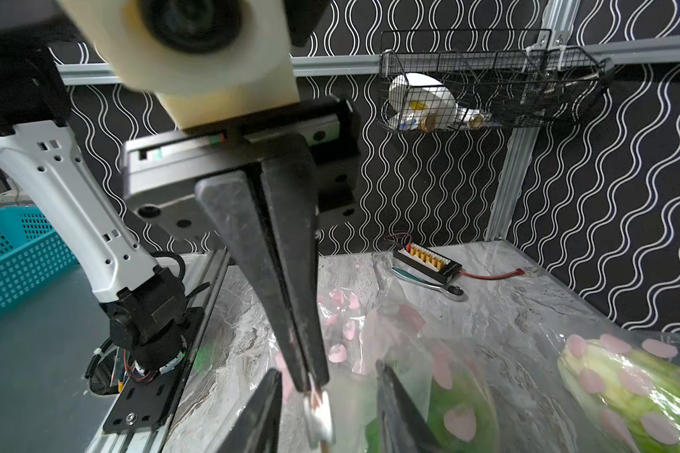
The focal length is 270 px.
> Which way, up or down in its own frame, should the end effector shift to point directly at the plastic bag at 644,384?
down
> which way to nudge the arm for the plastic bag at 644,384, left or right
right
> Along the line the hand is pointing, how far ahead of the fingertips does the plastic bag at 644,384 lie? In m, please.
0.130 m
